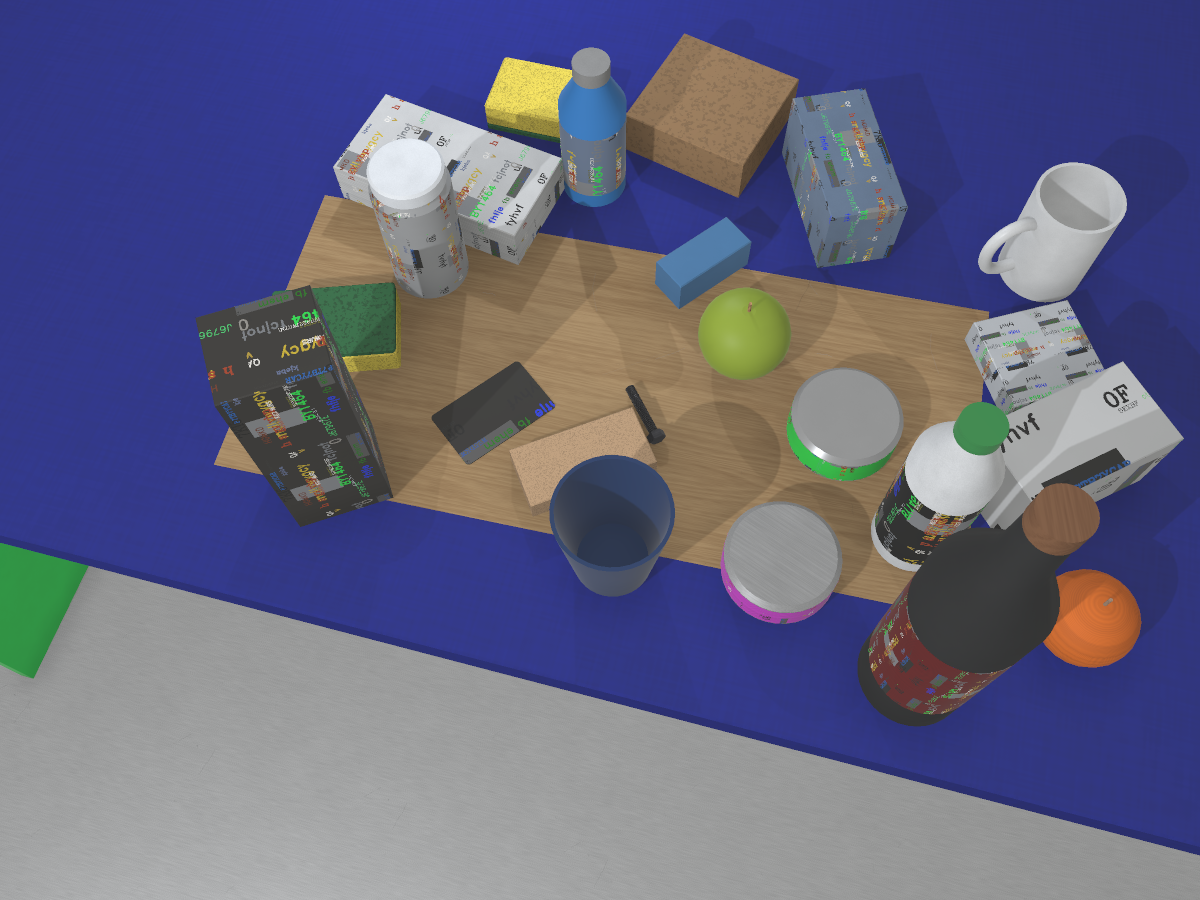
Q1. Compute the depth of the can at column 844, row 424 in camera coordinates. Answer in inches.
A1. 32.6

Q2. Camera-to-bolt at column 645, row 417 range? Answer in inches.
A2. 33.9

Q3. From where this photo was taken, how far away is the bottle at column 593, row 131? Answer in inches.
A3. 34.5

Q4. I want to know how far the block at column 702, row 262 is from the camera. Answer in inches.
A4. 35.3

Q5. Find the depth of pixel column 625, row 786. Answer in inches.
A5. 61.5

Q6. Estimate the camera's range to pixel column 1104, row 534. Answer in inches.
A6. 32.5

